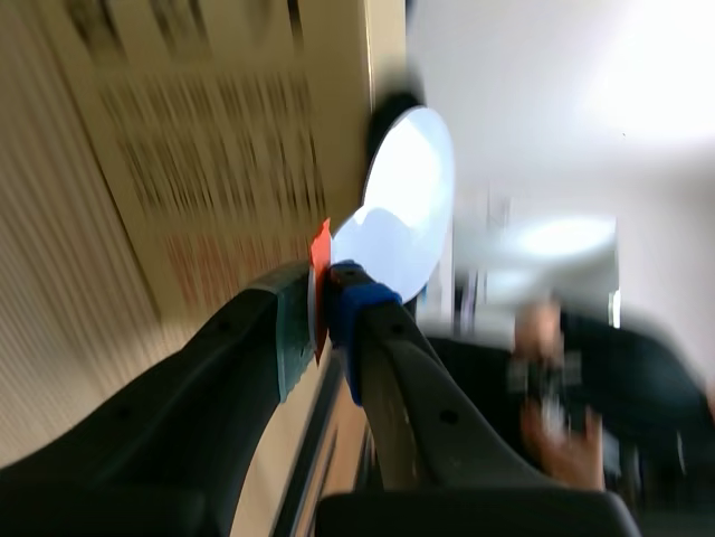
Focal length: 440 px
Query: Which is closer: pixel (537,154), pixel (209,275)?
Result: Pixel (209,275)
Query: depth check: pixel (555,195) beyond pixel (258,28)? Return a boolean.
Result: True
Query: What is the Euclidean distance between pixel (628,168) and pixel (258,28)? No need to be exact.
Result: 242 cm
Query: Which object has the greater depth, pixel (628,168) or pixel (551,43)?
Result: Pixel (628,168)
